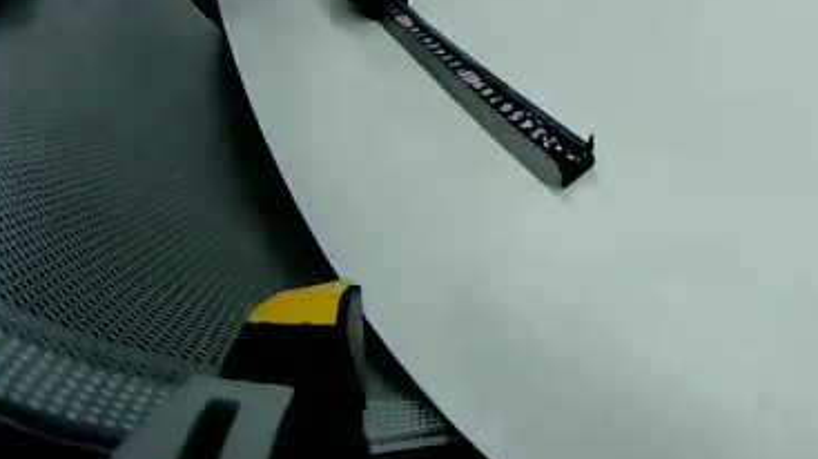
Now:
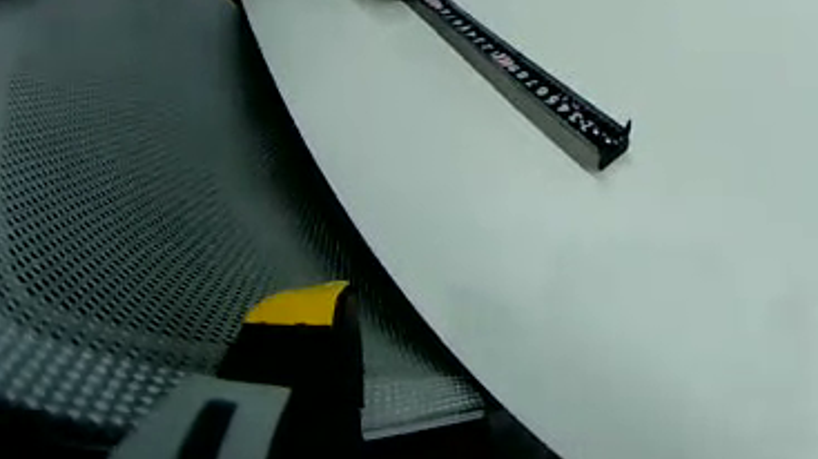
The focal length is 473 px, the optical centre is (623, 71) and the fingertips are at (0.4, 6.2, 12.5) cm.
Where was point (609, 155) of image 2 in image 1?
[572, 172]
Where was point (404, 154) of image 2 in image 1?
[371, 177]
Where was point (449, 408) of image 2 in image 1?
[414, 431]
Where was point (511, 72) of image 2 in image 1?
[476, 89]
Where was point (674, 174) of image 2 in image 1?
[645, 189]
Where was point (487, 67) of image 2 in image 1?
[454, 85]
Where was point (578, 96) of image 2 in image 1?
[541, 112]
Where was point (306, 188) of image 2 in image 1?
[281, 215]
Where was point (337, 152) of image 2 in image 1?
[310, 177]
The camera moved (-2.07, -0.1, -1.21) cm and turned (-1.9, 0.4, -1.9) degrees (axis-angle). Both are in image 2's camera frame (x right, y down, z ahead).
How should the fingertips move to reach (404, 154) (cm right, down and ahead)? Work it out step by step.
Match in image 1: (371, 177)
Lens distortion: too large to triangulate
Estimated depth ~ 25.6 cm
Right of the camera ~ -13.0 cm
Down from the camera ~ 5.0 cm
From the fingertips = (right, down, depth) - fingertips = (-13.0, 5.0, 25.6) - (0.4, 6.2, 12.5) = (-13.4, -1.2, 13.1) cm
Is that point where the fingertips would close? no
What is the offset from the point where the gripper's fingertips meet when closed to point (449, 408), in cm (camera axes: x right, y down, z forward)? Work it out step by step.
Match in image 1: (414, 431)
Lens distortion: too large to triangulate
Estimated depth ~ 14.8 cm
Right of the camera ~ -7.2 cm
Down from the camera ~ 13.9 cm
From the fingertips = (right, down, depth) - fingertips = (-7.2, 13.9, 14.8) - (0.4, 6.2, 12.5) = (-7.6, 7.7, 2.3) cm
Is that point where the fingertips would close? no
